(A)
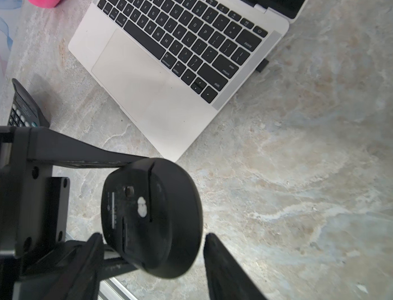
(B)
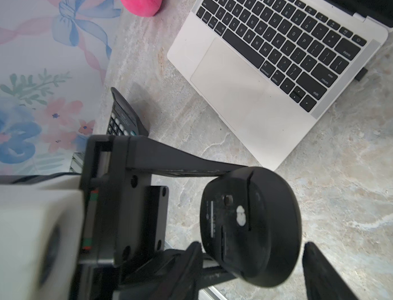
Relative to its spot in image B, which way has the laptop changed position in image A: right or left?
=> left
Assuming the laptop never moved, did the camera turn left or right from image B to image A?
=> right
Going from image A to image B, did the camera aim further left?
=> yes
